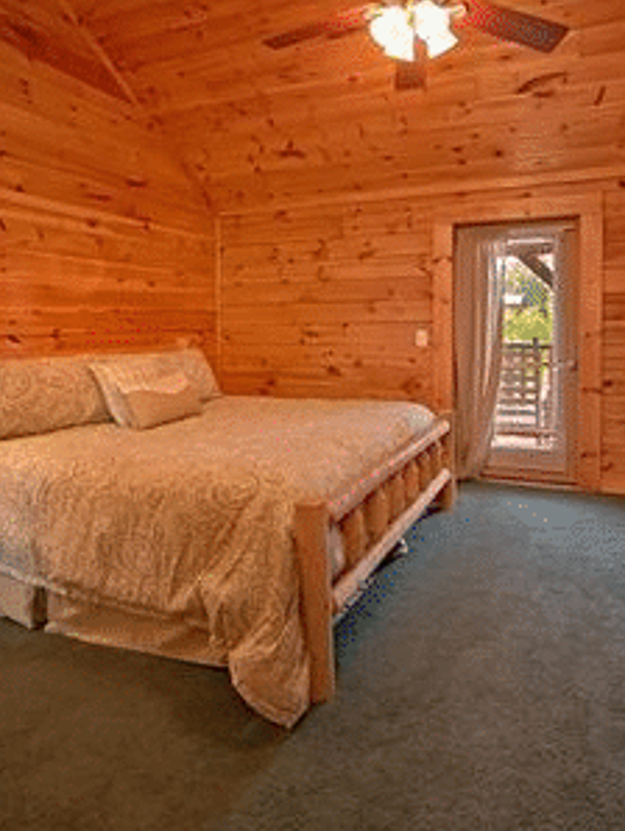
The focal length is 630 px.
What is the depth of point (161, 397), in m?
3.164
